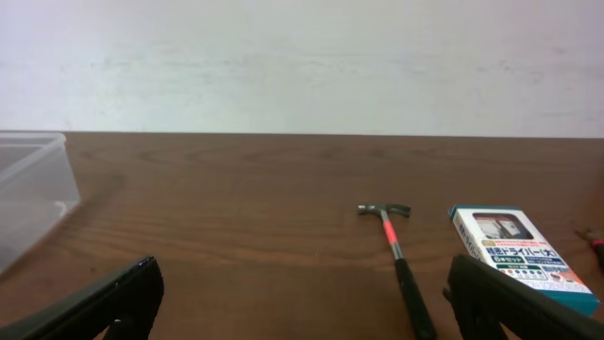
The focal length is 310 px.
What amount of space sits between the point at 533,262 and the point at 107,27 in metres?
0.71

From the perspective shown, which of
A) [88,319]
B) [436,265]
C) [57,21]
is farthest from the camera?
[57,21]

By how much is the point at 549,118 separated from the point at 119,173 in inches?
30.74

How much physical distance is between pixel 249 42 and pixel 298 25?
92mm

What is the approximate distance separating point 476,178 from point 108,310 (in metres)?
0.51

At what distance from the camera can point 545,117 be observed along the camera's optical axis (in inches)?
22.70

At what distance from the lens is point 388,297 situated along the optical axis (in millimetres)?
289

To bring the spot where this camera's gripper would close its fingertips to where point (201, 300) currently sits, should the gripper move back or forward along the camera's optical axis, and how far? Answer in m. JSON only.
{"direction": "forward", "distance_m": 0.193}

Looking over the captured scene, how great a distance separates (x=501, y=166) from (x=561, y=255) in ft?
0.67

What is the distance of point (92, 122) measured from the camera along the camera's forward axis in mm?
643

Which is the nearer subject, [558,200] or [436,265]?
[436,265]

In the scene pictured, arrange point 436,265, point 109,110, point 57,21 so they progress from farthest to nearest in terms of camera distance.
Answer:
point 109,110 > point 57,21 > point 436,265

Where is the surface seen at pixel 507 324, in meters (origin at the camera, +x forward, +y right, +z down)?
(0.070, 0.048, 0.036)

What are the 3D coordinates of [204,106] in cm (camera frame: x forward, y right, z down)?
(61.0, -18.9, -12.4)

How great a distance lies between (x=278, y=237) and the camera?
363mm

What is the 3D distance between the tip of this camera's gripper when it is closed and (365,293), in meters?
0.23

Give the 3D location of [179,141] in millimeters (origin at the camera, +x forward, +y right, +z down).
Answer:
(603, -236, -54)

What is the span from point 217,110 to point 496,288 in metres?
0.60

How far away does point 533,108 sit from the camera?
1.869 feet

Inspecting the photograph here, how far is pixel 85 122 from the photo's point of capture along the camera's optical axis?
644mm

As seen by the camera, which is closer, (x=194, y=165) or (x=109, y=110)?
(x=194, y=165)

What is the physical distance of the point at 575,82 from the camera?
0.54 m

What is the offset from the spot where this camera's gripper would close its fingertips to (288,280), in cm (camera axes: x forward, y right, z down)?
(21.4, -1.1, 7.8)

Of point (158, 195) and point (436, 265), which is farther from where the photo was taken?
point (158, 195)

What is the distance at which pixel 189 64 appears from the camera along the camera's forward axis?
570 mm

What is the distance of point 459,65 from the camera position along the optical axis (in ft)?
1.78

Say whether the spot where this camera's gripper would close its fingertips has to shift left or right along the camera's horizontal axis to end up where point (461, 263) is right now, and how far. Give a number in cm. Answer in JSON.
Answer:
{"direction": "right", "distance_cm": 4.8}
